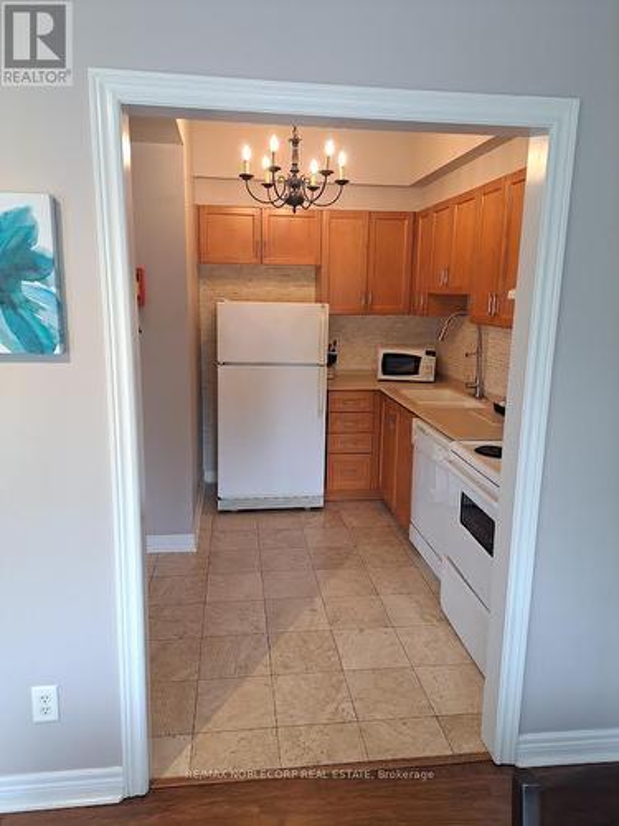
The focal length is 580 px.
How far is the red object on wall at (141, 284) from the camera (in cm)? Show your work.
Edge pixels: (139, 266), (141, 308)
Actual size ≈ 24.2 cm
Size in pixels = √((141 − 139)² + (308 − 266)²) = 42 px
Depth = focal length × actual size / size in pixels = 580 × 24.2 / 42 = 334.2 cm
